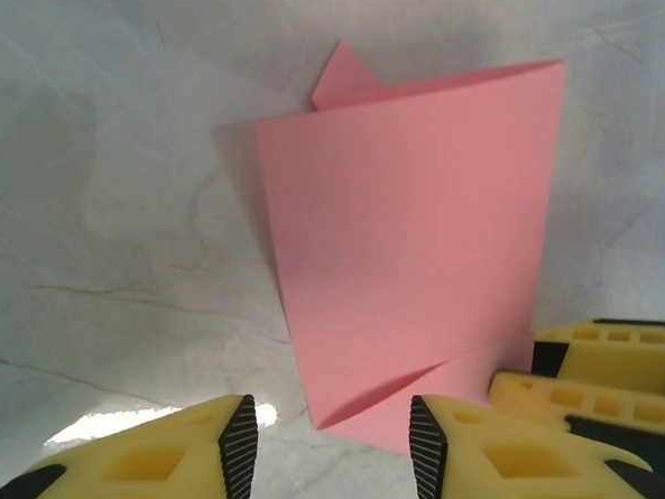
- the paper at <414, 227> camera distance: 13 cm
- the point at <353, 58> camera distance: 12 cm
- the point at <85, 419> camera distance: 10 cm
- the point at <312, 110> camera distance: 12 cm
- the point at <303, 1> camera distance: 11 cm
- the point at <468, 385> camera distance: 17 cm
